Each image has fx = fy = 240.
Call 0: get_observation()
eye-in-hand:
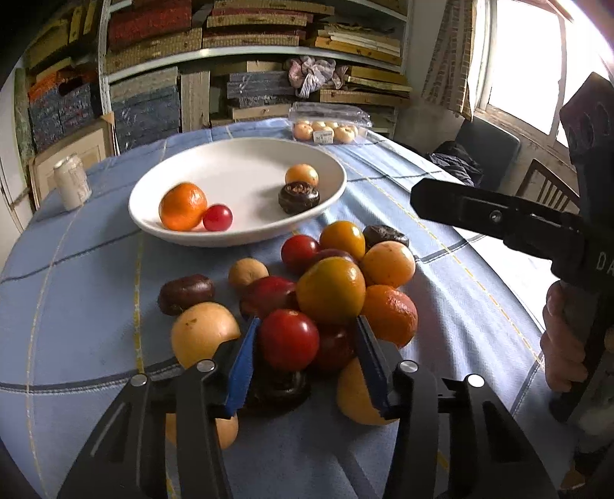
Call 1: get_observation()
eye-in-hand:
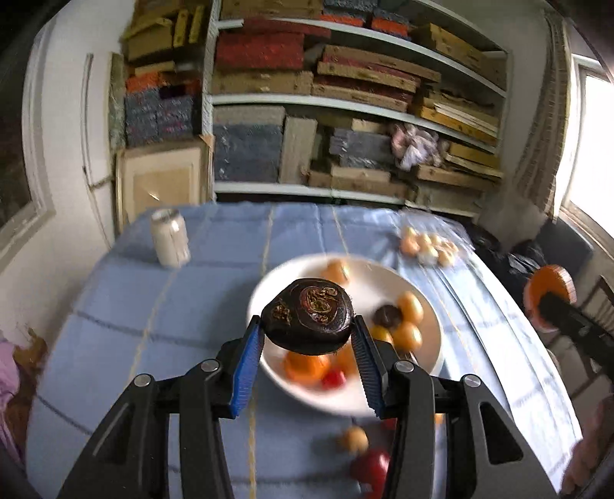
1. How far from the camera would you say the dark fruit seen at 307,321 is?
approx. 11 cm
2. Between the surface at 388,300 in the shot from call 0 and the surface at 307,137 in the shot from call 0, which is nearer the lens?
the surface at 388,300 in the shot from call 0
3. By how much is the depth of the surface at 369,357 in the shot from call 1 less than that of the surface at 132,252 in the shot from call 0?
10 cm
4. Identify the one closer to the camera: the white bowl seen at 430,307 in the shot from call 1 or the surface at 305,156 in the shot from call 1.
the white bowl seen at 430,307 in the shot from call 1
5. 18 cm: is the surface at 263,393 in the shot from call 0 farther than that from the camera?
no
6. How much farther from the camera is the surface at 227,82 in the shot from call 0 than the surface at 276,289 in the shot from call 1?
63 cm
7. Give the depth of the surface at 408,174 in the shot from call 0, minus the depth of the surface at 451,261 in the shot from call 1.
-8 cm
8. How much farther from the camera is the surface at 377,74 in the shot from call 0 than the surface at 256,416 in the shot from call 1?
92 cm
